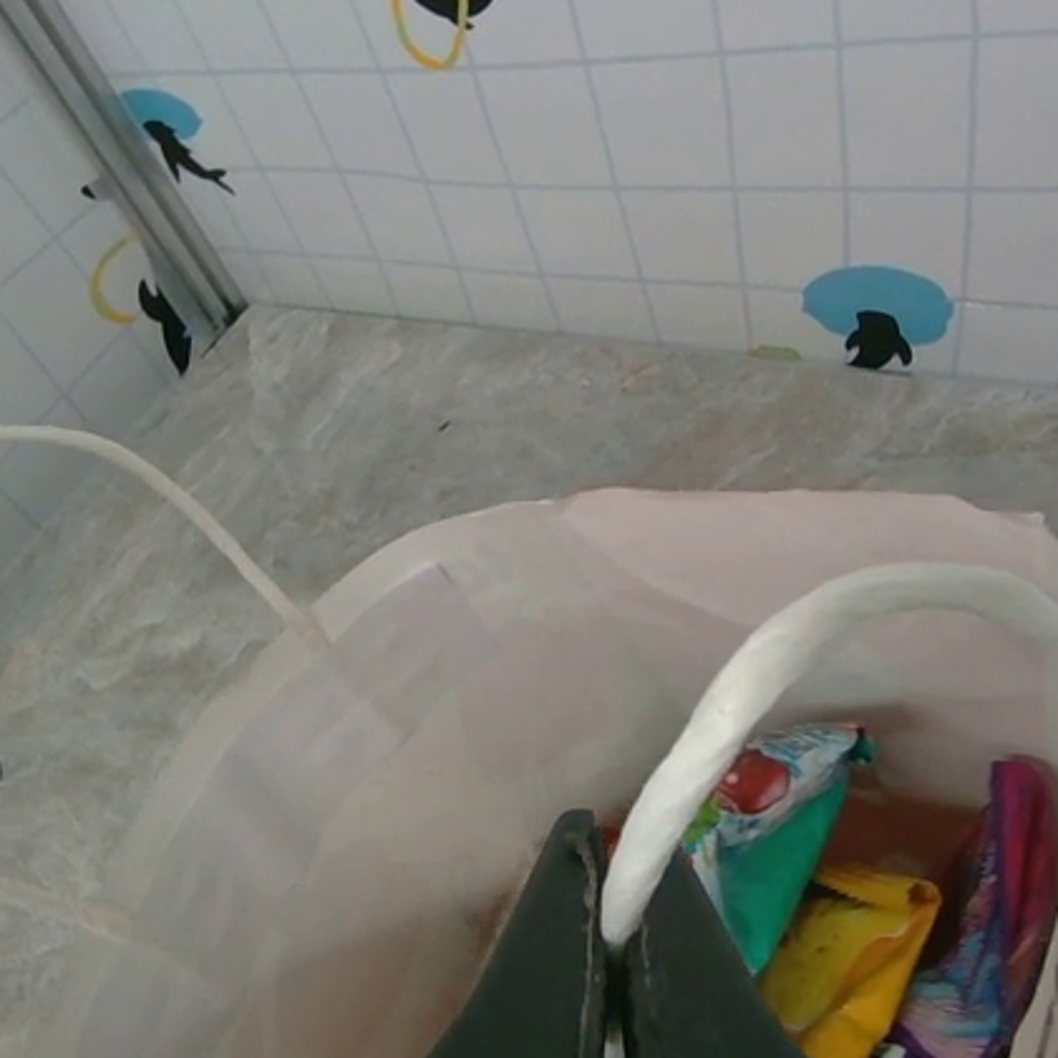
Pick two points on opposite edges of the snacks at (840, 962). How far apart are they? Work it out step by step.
True size ~ 2.9 cm
Edge pixels: (790, 933), (903, 999)
Size in pixels = sqrt((903 - 790)**2 + (999 - 933)**2) = 131 px
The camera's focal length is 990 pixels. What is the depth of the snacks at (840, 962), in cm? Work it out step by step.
Depth = focal length * true size / size in pixels = 990 * 2.9 / 131 = 21.9 cm
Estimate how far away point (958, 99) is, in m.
0.480
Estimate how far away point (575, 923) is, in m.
0.070
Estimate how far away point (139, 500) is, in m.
0.697
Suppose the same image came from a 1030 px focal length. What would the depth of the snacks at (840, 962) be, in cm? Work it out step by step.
Depth = focal length * true size / size in pixels = 1030 * 2.9 / 131 = 22.8 cm
